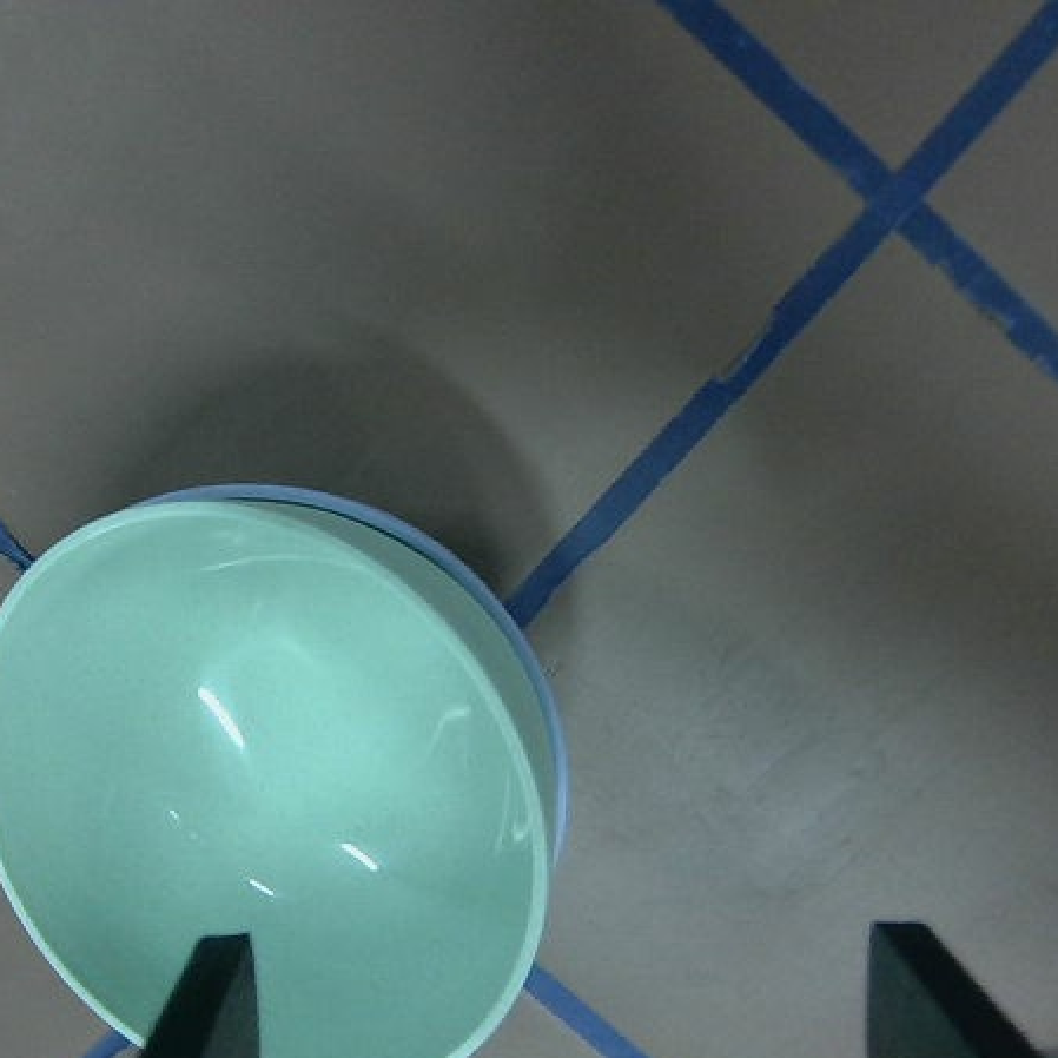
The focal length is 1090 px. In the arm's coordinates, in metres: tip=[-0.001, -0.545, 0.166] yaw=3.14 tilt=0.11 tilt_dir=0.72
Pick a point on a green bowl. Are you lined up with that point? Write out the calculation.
Green bowl: at (253, 719)
Spot straight below the gripper: (561, 737)
Gap right in the image ~ -0.094 m
Gap up in the image ~ -0.018 m
Image right, in the arm's axes = (cos(yaw), sin(yaw)) = (cos(3.14), sin(3.14)) = (-1.000, 0.002)
Image up, in the arm's axes = (-sin(yaw), cos(yaw)) = (-0.002, -1.000)
Move = gap right * image right + gap up * image up = -0.094 * (-1.000, 0.002) + (-0.018) * (-0.002, -1.000) = (0.094, 0.018) m
New position = tip + move = (-0.001, -0.545) + (0.094, 0.018) = (0.093, -0.527) m
Length of the move = sqrt(0.094**2 + 0.018**2) = 0.096 m
Lined up (within 0.02 m)? 0.096 >= 0.02, so no
